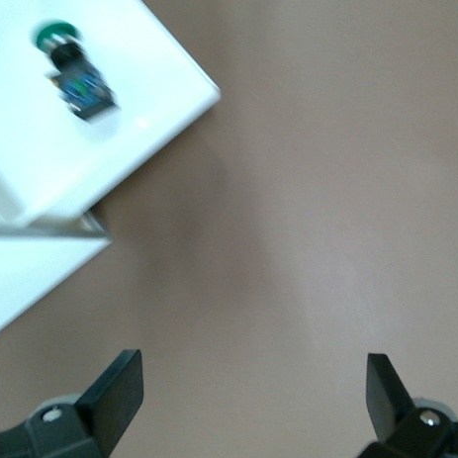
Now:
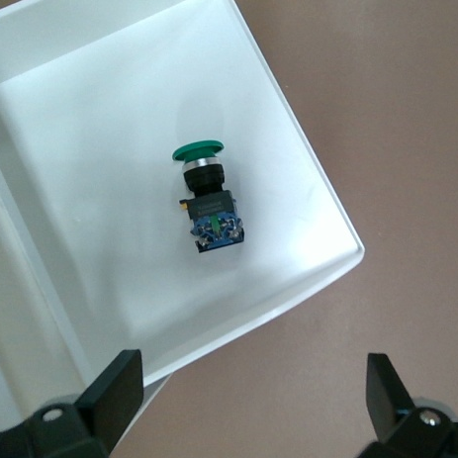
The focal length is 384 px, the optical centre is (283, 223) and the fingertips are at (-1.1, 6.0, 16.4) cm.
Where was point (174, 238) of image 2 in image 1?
[51, 108]
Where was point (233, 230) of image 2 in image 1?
[96, 89]
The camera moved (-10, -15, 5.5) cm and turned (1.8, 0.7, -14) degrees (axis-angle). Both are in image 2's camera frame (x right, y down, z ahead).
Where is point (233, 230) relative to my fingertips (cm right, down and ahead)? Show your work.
Match in image 1: (96, 89)
Lens distortion: small
Without the rotation = (96, 89) rotated by (-1.8, -0.7, 14) degrees = (129, 60)
Disparity in y = 60 - 230 = -170 px
Pixels from centre = 60 - 223 = -163 px
Depth = (focal length · move down - pixels from centre · move ahead) / disparity = (384 · (-15) - (-163) · 5.5) / (-170) = (-5760 - (-896.5)) / (-170) = -4863.5 / (-170) = 28.6 cm
Right of the camera = (x - centre x) · depth / focal length = (233 - 283) · 28.6 / 384 = -3.7 cm
Down from the camera = (y - centre y) · depth / focal length = (230 - 223) · 28.6 / 384 = 0.5 cm
From the fingertips = (right, down, depth) - fingertips = (-3.7, 0.5, 28.6) - (-1.1, 6.0, 16.4) = (-2.6, -5.5, 12.2) cm
Between the fingers? no
